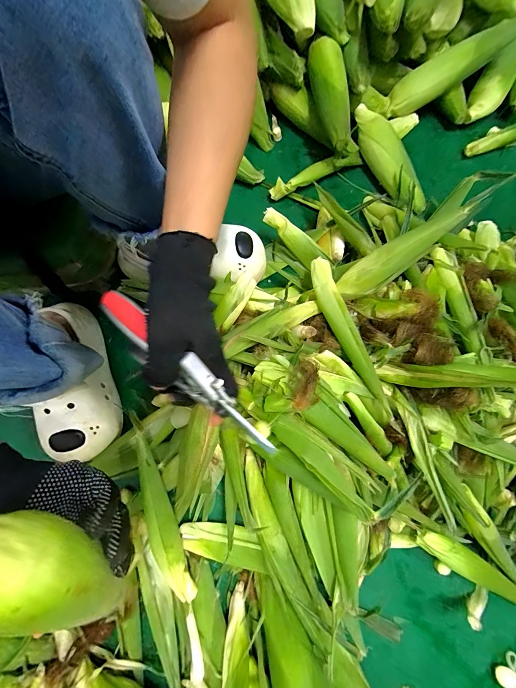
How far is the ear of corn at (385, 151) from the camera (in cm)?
56.8
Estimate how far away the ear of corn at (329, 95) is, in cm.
52.5
